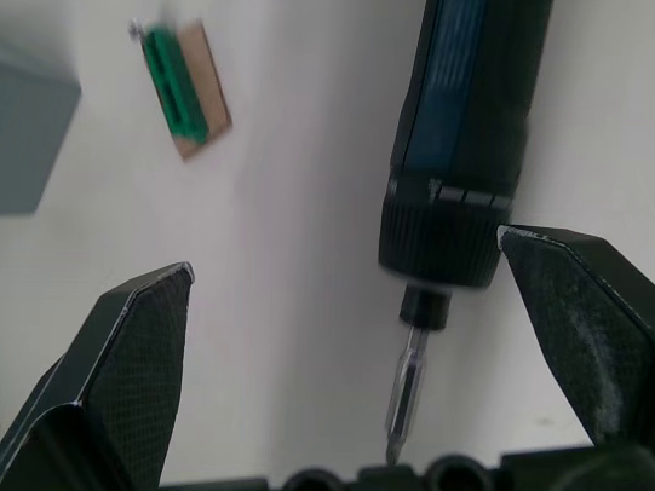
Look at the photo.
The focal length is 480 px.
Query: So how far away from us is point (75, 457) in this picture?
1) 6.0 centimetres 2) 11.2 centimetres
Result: 1
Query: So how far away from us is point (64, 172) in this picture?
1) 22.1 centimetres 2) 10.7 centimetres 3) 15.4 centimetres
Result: 1
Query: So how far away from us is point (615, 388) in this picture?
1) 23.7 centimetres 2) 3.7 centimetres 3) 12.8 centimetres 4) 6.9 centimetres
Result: 4
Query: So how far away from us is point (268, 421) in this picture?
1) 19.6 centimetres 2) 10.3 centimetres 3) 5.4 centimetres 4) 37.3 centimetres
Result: 1
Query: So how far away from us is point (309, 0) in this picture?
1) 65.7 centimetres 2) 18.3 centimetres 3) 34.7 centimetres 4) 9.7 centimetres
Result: 2
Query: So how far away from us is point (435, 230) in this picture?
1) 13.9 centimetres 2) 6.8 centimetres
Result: 1
